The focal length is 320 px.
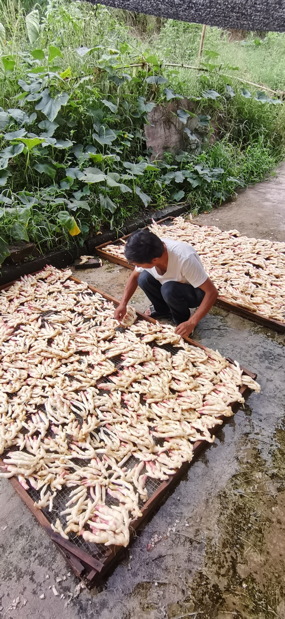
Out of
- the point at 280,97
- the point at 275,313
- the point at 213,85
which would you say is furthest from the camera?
the point at 280,97

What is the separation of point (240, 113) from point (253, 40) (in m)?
7.95

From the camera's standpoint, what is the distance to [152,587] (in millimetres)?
1375

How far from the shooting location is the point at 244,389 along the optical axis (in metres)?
2.17

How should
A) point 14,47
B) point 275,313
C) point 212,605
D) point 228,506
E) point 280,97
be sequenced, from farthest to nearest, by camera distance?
point 280,97
point 14,47
point 275,313
point 228,506
point 212,605

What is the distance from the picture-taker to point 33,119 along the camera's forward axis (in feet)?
13.7

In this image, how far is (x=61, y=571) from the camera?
1.44 m

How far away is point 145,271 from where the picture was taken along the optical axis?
277 centimetres

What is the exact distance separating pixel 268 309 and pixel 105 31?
5.76m

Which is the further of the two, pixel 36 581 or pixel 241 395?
pixel 241 395

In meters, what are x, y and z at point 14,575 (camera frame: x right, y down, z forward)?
(-0.57, 1.18, 1.45)

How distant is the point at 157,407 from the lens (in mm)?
2062

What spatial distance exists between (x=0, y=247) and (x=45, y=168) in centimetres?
129

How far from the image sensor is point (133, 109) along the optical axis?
16.7 ft

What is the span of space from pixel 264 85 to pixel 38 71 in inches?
289

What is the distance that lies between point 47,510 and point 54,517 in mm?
58

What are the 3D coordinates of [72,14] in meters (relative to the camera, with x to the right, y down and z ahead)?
(-1.18, -5.01, 5.51)

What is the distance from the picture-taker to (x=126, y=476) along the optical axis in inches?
67.0

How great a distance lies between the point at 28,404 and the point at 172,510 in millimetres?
1119

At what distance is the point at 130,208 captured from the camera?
187 inches

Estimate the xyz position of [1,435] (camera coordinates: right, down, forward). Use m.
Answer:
(-0.84, 0.75, 1.93)

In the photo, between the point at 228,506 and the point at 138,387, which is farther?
the point at 138,387
